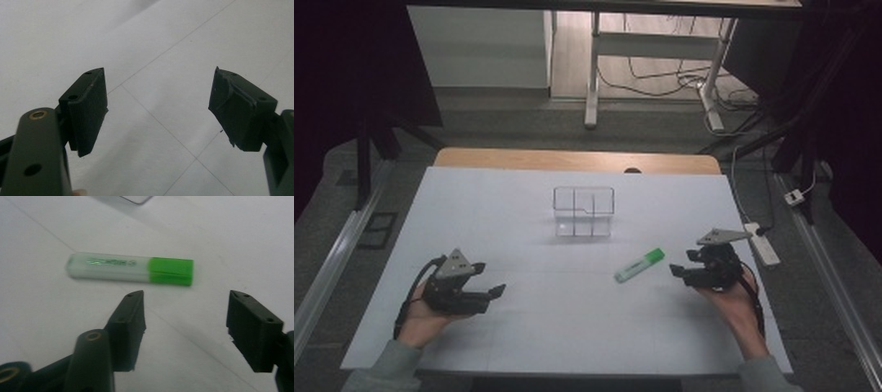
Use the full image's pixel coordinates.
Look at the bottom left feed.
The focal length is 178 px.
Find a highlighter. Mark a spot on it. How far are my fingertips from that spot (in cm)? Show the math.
Where the fingertips would meet: pixel (184, 304), depth ~ 11.2 cm
Highlighter: pixel (130, 270), depth ~ 16.2 cm
Forward = object depth - fingertip depth = 16.2 - 11.2 = 5.0 cm
Right of the fingertips ~ -4.5 cm
Down from the fingertips ~ -2.8 cm
Distance = sqrt(forward**2 + right**2 + down**2) = sqrt(5.0**2 + (-4.5)**2 + (-2.8)**2) = 7.3 cm
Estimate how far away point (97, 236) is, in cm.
20.1
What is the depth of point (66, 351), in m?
0.145
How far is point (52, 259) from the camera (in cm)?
18.8
